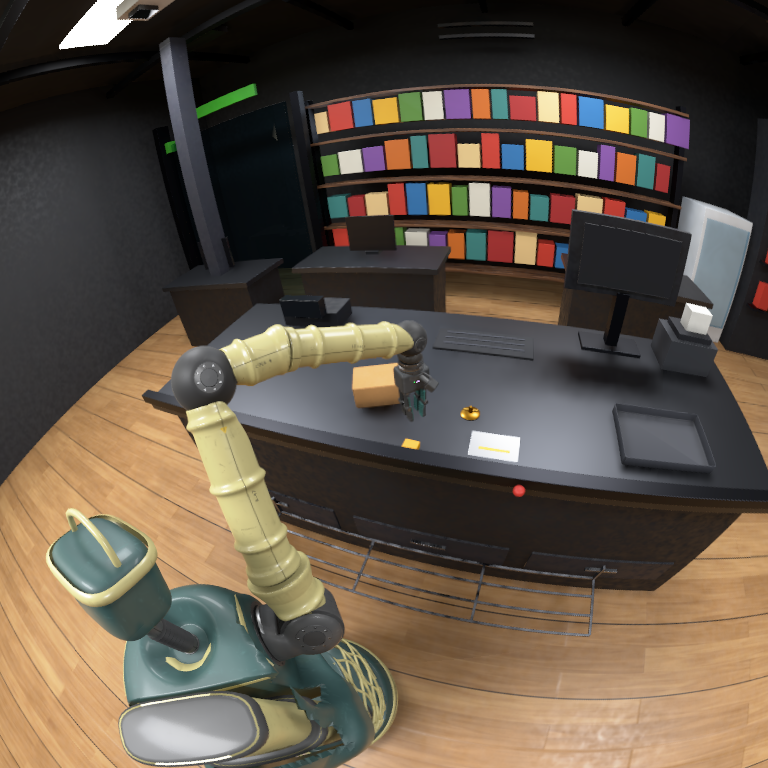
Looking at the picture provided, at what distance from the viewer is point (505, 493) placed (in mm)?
1081

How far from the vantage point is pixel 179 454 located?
2.403 metres

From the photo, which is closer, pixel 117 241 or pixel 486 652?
pixel 486 652

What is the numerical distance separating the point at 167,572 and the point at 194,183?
122.35 inches

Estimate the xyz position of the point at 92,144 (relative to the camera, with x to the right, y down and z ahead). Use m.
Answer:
(-3.525, -2.896, 2.538)

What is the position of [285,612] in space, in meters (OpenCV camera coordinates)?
(-0.182, 0.423, 0.545)

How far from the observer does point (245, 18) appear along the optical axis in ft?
6.851

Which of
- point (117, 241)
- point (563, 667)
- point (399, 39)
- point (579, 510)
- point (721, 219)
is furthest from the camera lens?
point (117, 241)

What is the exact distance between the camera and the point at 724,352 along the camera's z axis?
2629 mm

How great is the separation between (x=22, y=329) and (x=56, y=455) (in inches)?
56.46

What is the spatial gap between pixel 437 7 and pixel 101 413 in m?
5.918

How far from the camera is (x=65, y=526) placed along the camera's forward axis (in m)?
1.834

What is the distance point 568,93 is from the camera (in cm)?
214.7

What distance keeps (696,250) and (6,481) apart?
25.100ft

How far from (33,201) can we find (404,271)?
4141 millimetres

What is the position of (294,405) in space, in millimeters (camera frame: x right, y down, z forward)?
(-344, 83, 1334)

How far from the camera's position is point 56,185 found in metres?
2.311

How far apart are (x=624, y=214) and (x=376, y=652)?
3992 millimetres

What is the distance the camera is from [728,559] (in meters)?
1.189

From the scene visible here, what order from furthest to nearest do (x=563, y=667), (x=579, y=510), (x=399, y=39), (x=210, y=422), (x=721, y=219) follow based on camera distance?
1. (x=399, y=39)
2. (x=721, y=219)
3. (x=563, y=667)
4. (x=579, y=510)
5. (x=210, y=422)

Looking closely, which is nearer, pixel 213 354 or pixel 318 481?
pixel 213 354

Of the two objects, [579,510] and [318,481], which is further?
[318,481]

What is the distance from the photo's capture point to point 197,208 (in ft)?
8.884
